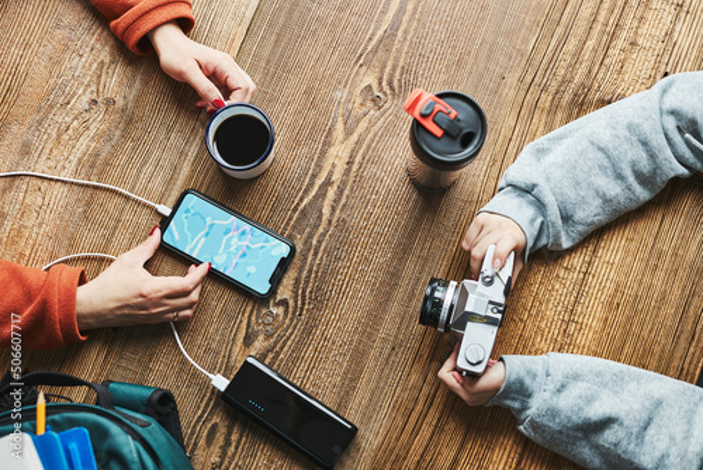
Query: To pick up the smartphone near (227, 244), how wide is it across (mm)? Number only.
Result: 76
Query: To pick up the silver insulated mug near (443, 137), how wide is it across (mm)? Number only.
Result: 71
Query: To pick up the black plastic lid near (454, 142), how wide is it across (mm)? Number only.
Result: 78
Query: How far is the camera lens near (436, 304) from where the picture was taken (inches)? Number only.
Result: 28.5
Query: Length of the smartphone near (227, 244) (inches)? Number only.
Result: 5.9
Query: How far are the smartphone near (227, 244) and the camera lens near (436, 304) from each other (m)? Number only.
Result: 0.261
